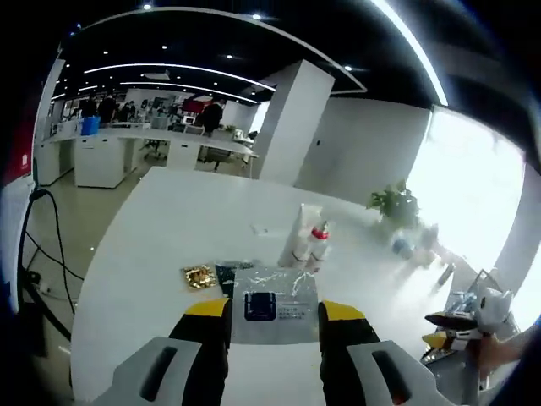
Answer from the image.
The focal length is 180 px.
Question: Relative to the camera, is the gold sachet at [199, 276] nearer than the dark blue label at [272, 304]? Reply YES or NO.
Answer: NO

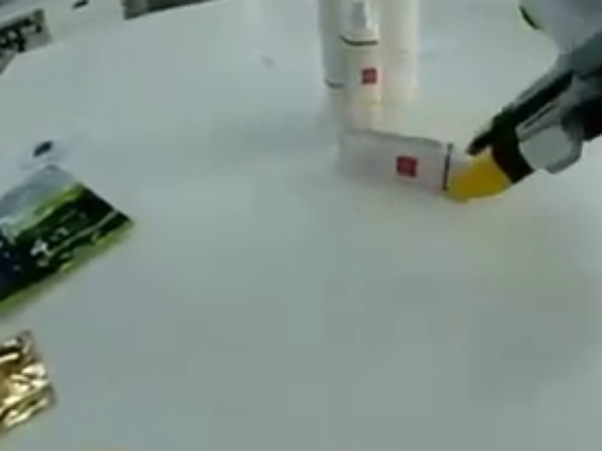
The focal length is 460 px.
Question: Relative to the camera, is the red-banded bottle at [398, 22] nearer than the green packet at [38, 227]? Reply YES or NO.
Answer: NO

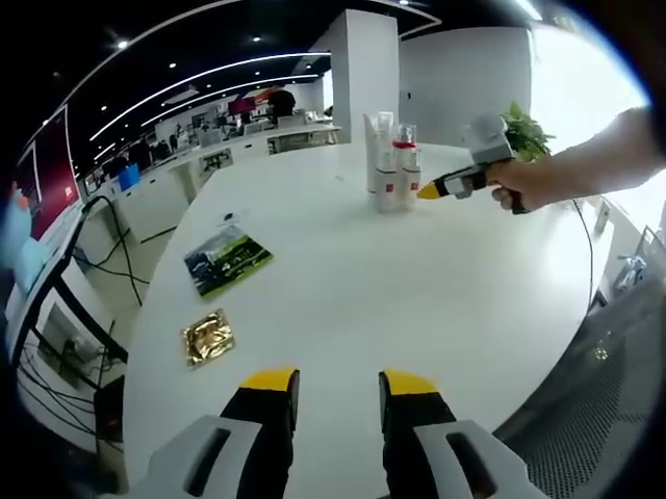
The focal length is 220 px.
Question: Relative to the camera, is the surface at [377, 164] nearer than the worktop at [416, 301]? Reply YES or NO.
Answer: NO

